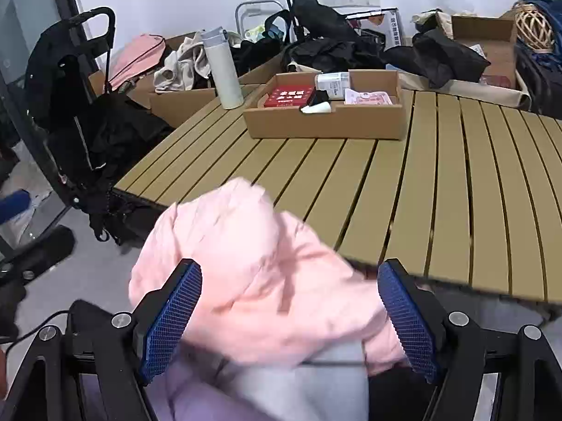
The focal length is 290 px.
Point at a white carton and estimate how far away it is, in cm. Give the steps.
Location: (332, 82)
Edge pixels: (316, 88), (350, 85)
Size in the image = sqrt((350 - 316)^2 + (88 - 85)^2) = 34 px
Real size: about 8.0 cm
Depth = focal length * real size / size in the image = 290 * 8.0 / 34 = 68.2 cm
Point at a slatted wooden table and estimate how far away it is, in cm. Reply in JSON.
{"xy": [479, 187], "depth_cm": 38.1}
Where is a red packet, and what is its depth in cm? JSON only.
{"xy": [288, 96], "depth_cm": 65.7}
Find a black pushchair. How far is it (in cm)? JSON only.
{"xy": [72, 90], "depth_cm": 83.6}
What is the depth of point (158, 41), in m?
1.338
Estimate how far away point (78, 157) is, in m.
0.881
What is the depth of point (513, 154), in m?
0.420
